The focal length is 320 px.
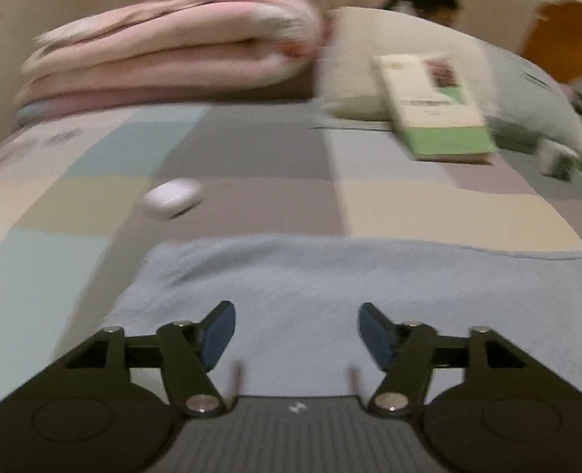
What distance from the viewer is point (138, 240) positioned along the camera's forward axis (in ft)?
0.96

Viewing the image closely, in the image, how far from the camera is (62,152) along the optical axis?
480 millimetres

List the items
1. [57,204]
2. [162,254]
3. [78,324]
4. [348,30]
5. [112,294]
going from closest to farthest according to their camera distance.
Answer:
[78,324] → [112,294] → [162,254] → [57,204] → [348,30]

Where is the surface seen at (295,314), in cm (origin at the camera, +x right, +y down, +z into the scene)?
(0.4, 5.7, 23.3)

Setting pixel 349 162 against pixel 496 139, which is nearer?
pixel 349 162

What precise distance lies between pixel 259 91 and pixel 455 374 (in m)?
0.67

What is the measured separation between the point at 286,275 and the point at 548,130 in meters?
0.66

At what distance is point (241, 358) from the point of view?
7.96 inches

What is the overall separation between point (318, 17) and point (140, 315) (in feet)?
2.39

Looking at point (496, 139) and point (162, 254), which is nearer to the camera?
point (162, 254)

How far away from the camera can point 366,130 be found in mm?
547

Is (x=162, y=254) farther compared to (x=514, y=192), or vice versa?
(x=514, y=192)

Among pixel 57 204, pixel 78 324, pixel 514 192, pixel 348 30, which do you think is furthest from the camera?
pixel 348 30

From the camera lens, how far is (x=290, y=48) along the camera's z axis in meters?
0.58

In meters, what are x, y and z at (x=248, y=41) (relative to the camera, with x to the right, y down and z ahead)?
(-0.094, -0.424, 0.604)

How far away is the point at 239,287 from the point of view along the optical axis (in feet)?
0.83

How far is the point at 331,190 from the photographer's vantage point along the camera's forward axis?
37.5 centimetres

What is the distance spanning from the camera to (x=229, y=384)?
0.604 ft

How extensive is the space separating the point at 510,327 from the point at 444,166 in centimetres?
30.4

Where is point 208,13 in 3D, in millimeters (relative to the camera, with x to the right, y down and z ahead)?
(-175, -464, 538)

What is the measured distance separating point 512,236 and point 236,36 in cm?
62.2

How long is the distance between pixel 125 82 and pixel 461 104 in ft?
2.45

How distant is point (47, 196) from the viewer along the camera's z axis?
1.176 feet
